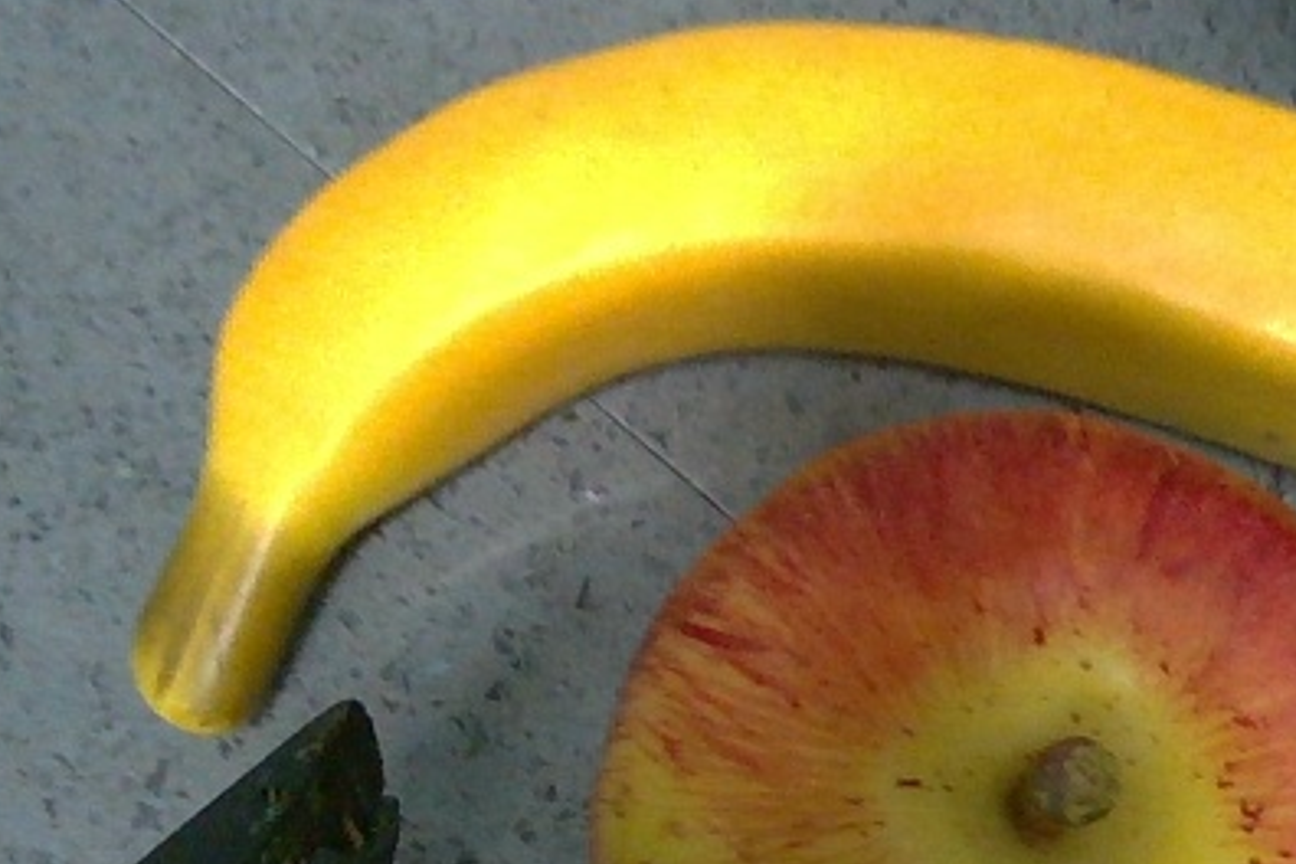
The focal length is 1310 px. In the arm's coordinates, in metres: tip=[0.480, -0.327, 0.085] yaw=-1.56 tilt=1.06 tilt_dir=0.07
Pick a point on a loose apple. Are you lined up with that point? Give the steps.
Loose apple: at (1048, 823)
Going straight down, the gripper lands at: (898, 718)
Offset right in the picture ≈ 0.011 m
Offset up in the picture ≈ -0.009 m
Picture right, in the arm's axes = (cos(yaw), sin(yaw)) = (cos(-1.56), sin(-1.56)) = (0.011, -1.000)
Picture up, in the arm's axes = (-sin(yaw), cos(yaw)) = (1.000, 0.011)
Move = offset right * picture right + offset up * picture up = 0.011 * (0.011, -1.000) + (-0.009) * (1.000, 0.011) = (-0.009, -0.011) m
Target = tip + move = (0.480, -0.327) + (-0.009, -0.011) = (0.471, -0.338) m
Distance to move = sqrt((-0.009)^2 + (-0.011)^2) = 0.014 m
Lined up (within 0.02 m)? 0.014 < 0.02, so yes
